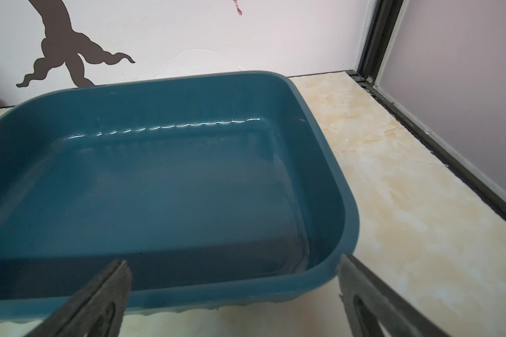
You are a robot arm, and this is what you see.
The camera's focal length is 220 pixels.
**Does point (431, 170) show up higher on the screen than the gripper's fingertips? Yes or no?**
yes

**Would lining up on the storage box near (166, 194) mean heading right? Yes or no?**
no

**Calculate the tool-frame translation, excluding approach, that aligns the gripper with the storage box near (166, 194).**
left 0.078 m, then down 0.062 m

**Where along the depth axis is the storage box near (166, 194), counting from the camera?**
0.241 m

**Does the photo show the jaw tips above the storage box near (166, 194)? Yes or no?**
no

